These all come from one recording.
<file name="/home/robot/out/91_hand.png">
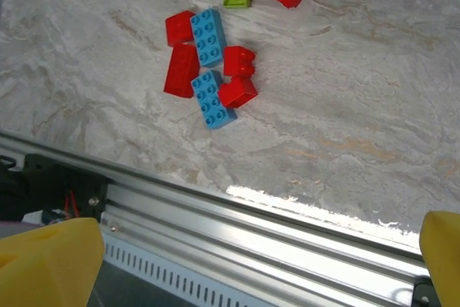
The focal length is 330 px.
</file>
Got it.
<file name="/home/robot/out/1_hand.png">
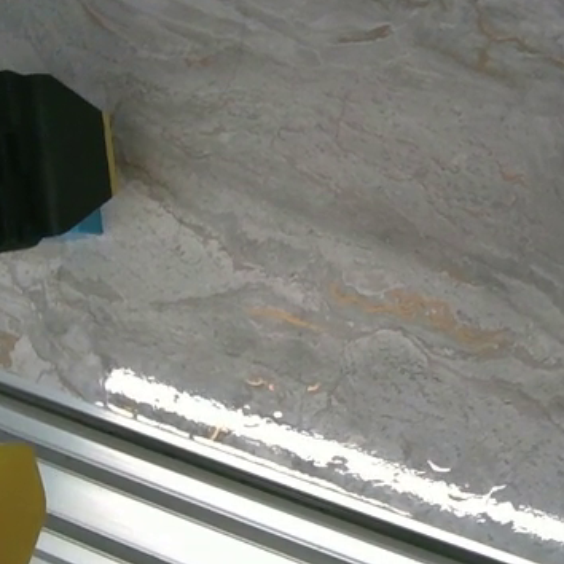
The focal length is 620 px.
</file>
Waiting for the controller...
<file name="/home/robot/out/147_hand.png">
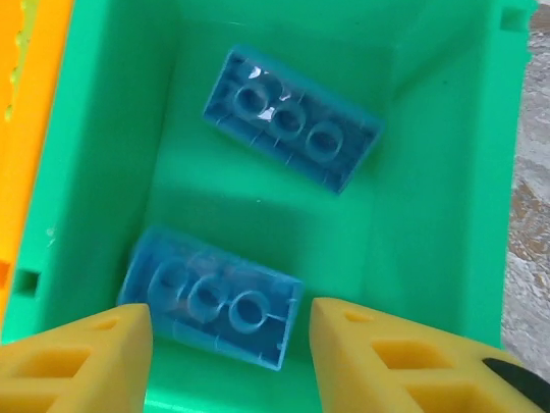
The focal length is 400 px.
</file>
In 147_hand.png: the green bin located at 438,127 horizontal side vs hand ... right
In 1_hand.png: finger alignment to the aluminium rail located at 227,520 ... 5.1 centimeters to the left, 16.1 centimeters down
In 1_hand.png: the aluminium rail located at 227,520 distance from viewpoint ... 27.6 centimeters
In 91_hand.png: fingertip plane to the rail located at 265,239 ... 19.6 centimeters
